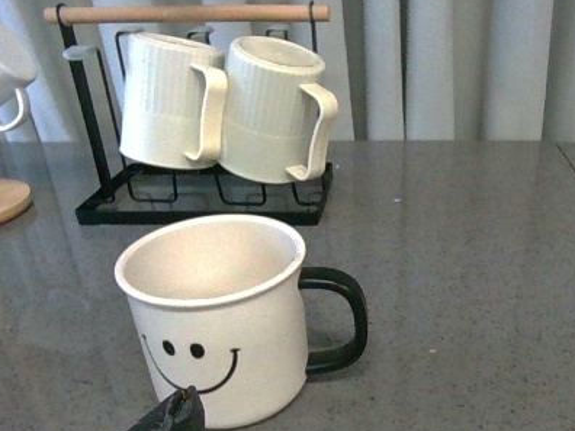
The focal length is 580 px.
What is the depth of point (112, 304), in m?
0.419
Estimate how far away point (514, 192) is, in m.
0.592
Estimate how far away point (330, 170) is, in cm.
63.3
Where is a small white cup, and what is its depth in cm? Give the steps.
Location: (176, 80)
Endpoints: (166, 168), (179, 38)
Size in pixels = √((179 − 166)² + (168 − 38)²) = 131 px
Physical size ≈ 10.4 cm
Depth = focal length × physical size ÷ size in pixels = 580 × 10.4 ÷ 131 = 46.0 cm
